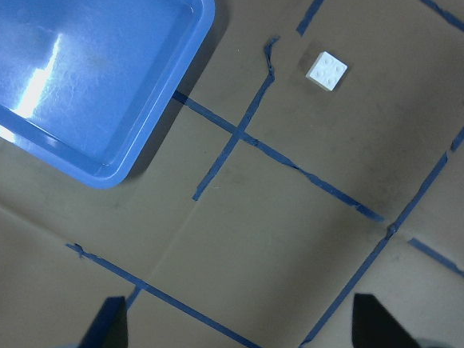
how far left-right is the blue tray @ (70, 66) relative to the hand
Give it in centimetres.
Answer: 17.9 cm left
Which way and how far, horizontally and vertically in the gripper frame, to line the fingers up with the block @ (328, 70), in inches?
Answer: 4.8 in right / 5.5 in up
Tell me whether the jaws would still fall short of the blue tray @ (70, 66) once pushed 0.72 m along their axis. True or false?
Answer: false
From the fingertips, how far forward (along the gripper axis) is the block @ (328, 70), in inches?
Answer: around 11.0 in
